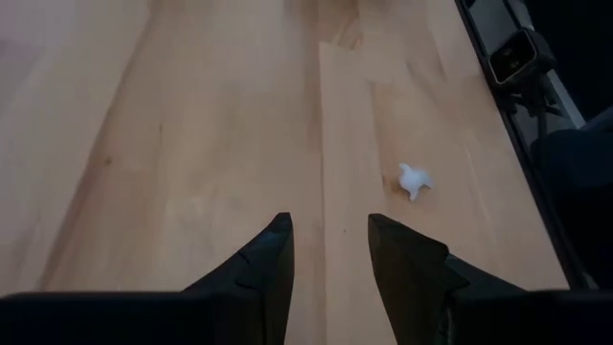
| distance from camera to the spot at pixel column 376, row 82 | 11.0in |
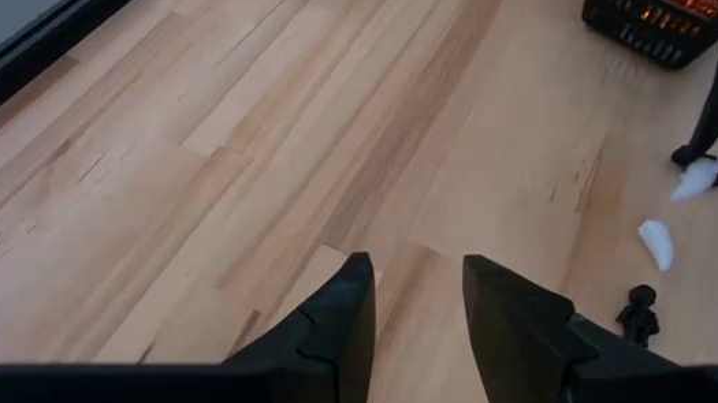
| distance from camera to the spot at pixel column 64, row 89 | 13.1in |
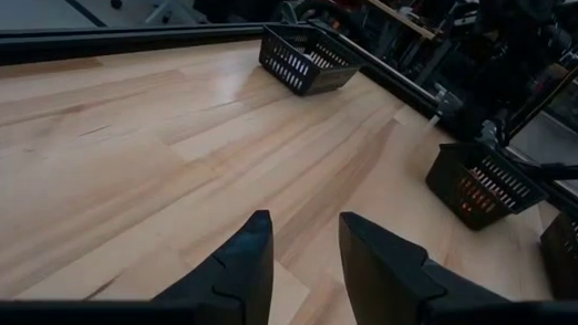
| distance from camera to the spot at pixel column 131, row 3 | 98.7in |
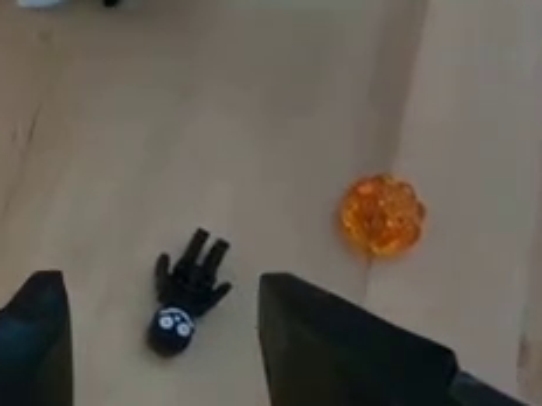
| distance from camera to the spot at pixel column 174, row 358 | 8.0in |
